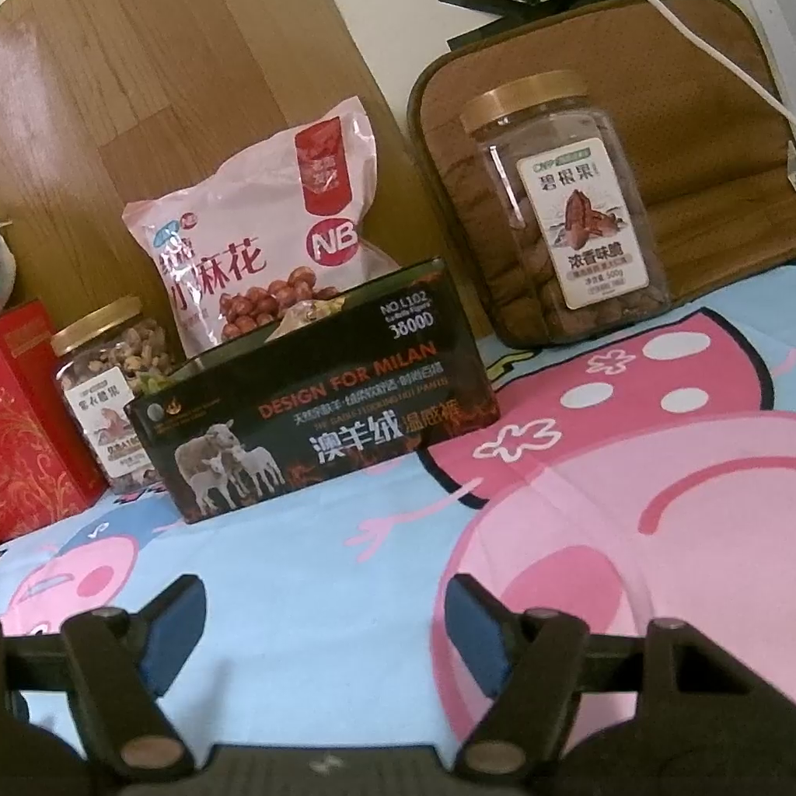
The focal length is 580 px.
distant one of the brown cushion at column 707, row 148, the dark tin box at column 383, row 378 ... the brown cushion
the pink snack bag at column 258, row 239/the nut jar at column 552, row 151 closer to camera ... the nut jar
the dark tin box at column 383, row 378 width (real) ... 82 millimeters
